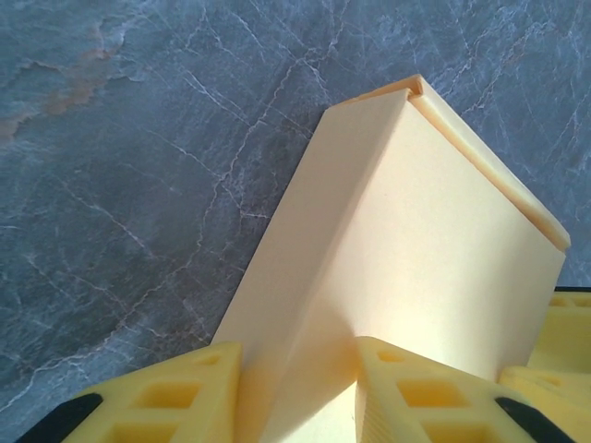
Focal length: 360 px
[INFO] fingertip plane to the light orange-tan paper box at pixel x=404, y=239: 1.5 centimetres
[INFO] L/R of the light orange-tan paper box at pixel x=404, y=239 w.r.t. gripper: Right
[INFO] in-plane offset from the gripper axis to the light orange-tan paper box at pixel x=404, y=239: 2.8 centimetres right; 2.6 centimetres up
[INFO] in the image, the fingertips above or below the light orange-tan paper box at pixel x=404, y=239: Below
